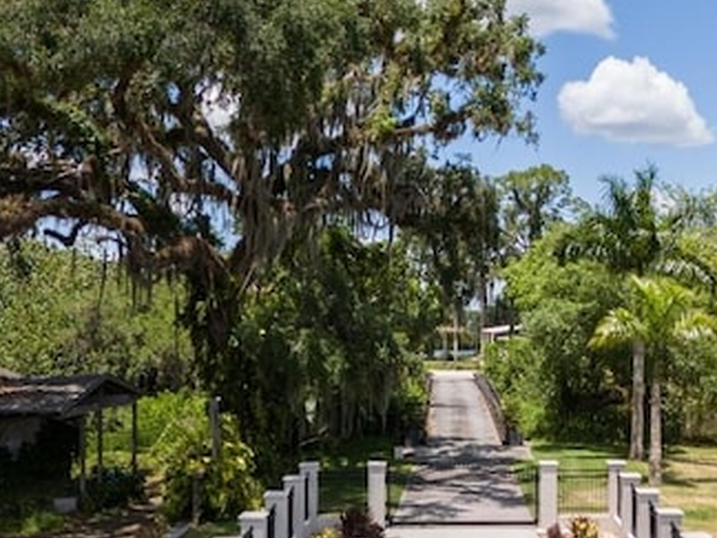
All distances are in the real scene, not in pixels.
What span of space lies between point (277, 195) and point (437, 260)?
20.0ft

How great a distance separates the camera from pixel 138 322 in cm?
3814

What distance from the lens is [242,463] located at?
2025cm

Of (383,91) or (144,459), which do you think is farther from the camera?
(144,459)

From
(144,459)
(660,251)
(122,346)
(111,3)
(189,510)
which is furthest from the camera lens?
(122,346)

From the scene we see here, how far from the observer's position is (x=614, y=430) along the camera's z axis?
103 feet

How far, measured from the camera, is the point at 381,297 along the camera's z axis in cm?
2673

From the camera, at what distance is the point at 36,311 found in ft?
126

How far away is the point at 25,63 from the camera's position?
16018mm

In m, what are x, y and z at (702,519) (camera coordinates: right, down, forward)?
(6.81, 4.95, 18.75)

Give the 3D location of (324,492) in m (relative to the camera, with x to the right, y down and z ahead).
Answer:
(-0.79, 5.17, 22.79)

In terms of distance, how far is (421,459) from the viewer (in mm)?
28446

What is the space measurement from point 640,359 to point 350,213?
8.36m

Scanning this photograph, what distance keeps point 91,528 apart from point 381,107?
1049cm

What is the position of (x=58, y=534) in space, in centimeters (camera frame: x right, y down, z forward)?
(-583, 521, 1977)

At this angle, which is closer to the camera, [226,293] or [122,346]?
[226,293]

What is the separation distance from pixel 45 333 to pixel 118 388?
1364 cm

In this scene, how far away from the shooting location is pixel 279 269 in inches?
1008

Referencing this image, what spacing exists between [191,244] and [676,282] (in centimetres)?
1225

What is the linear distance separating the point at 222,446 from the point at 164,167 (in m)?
5.58

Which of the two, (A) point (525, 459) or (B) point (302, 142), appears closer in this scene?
(B) point (302, 142)

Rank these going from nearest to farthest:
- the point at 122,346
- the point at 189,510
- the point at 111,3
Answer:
the point at 111,3 < the point at 189,510 < the point at 122,346

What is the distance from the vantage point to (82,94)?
1774 cm
